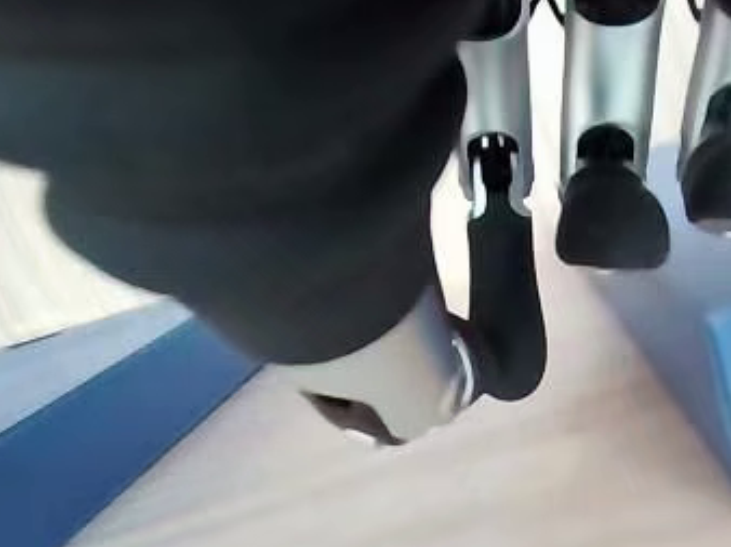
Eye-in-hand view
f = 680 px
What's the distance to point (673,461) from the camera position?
15.3 cm.
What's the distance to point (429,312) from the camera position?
8.6 cm.
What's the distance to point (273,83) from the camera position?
5.5 cm.
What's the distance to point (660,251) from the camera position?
12.7 cm.
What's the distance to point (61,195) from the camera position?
6.4 cm.
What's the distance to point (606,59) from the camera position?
13.3 cm.
